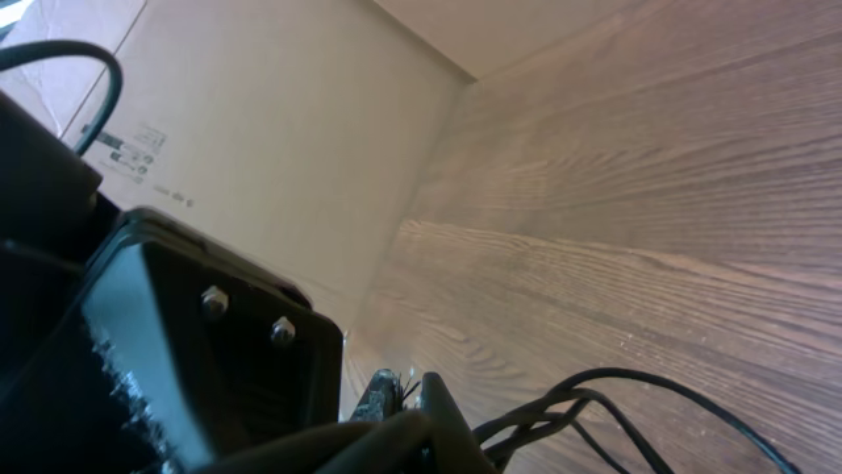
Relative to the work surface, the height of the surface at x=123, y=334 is 356 mm.
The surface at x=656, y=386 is 0 mm above the work surface.
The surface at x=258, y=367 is 326 mm above the work surface.
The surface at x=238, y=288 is 339 mm above the work surface.
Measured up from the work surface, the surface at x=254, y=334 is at 330 mm.
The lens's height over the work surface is 348 mm.
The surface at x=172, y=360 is 346 mm above the work surface.
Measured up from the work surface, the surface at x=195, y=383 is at 340 mm.
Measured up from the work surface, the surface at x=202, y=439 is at 336 mm.
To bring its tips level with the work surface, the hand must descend 298 mm.
